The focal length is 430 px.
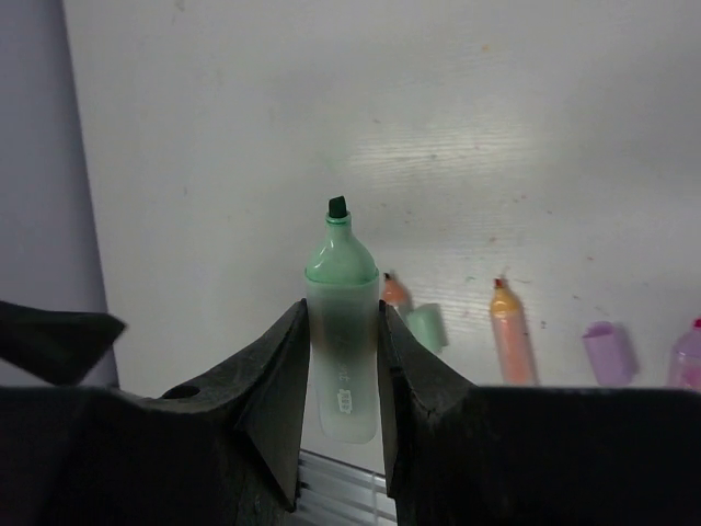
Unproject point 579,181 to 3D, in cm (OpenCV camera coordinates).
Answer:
(16.3, -5.9, 31.6)

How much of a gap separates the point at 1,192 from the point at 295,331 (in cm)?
65.8

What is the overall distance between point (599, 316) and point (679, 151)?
4.93 inches

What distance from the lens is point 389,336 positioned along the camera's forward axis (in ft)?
0.363

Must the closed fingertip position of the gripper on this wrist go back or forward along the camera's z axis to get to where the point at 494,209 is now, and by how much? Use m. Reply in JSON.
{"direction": "forward", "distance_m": 0.201}

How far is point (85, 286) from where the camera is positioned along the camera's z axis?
66.5cm

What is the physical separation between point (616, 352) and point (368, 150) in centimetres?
26.0

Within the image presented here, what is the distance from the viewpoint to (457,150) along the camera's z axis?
35.8 cm

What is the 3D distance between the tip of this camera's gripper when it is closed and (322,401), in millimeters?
38

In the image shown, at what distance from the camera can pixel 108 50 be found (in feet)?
1.868

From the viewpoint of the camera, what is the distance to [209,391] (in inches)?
2.97

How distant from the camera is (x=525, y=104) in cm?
32.6

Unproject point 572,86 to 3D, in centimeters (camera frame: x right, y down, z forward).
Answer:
(15.4, -12.6, 30.8)

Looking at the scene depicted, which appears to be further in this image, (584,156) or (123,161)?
(123,161)

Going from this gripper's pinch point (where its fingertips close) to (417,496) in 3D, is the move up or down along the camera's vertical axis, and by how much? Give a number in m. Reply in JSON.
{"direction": "down", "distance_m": 0.017}

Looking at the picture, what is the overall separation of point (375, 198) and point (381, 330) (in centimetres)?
29.2

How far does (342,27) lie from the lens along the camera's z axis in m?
0.393

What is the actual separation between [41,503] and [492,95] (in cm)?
36.3

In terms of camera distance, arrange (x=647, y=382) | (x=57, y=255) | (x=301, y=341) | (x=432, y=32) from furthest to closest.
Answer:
(x=57, y=255), (x=432, y=32), (x=647, y=382), (x=301, y=341)

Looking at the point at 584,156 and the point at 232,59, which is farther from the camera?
the point at 232,59

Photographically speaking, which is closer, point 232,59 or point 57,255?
point 232,59

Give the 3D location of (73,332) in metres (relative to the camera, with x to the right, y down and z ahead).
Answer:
(-0.149, 0.037, 0.222)

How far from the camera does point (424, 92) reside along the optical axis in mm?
364

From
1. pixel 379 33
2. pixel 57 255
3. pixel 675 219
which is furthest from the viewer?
pixel 57 255

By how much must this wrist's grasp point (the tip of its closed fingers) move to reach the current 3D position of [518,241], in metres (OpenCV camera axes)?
(0.133, -0.034, 0.196)

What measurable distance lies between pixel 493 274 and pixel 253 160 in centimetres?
28.2

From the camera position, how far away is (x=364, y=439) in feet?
0.551
